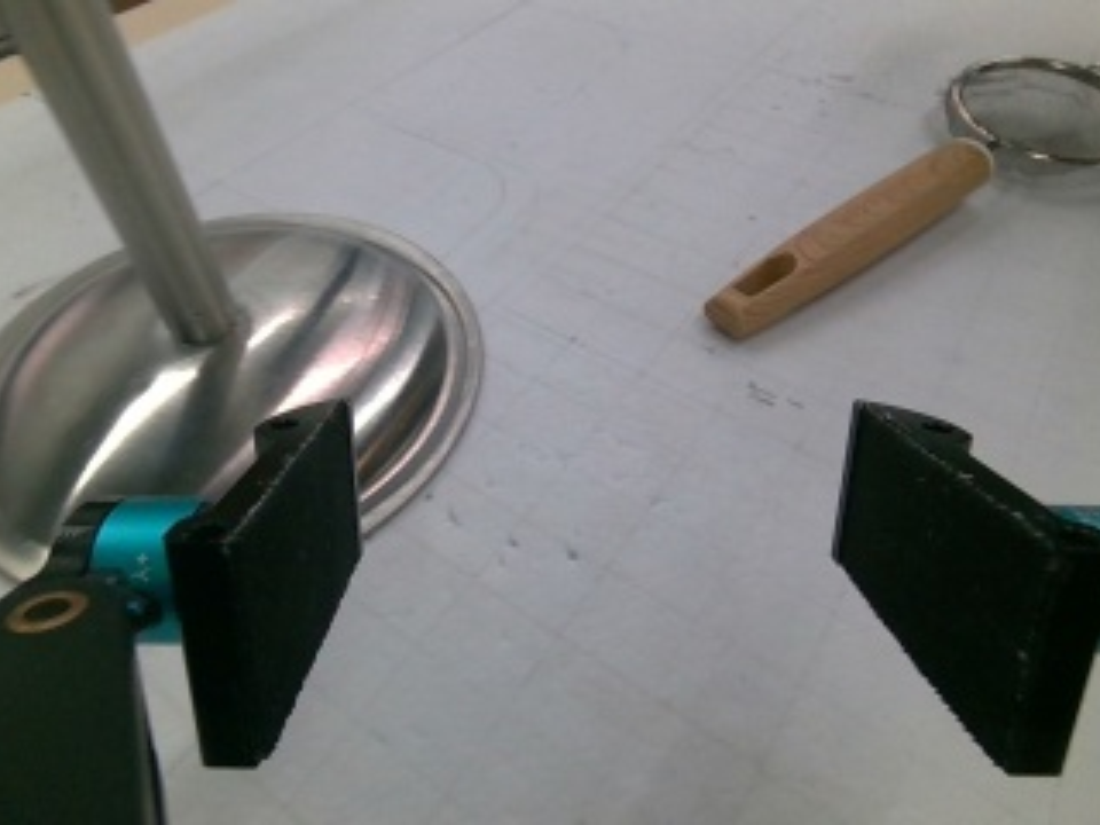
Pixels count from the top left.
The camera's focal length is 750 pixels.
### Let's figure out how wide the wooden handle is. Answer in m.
Approximately 0.019 meters.

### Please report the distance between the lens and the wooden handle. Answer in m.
Around 0.236 meters.

